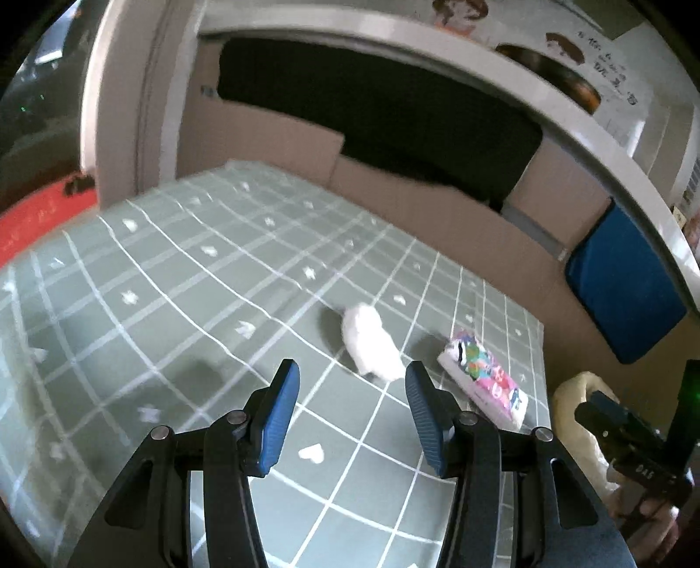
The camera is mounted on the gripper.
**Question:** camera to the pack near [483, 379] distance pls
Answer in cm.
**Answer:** 20.9 cm.

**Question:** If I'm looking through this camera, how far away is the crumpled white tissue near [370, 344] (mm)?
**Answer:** 201 mm.

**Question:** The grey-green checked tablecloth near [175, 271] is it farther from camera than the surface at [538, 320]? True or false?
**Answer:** False.

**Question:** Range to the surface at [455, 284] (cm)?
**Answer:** 37.6 cm.

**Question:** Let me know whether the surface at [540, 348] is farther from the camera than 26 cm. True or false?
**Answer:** True.

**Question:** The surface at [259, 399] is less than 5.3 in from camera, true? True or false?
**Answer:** True.

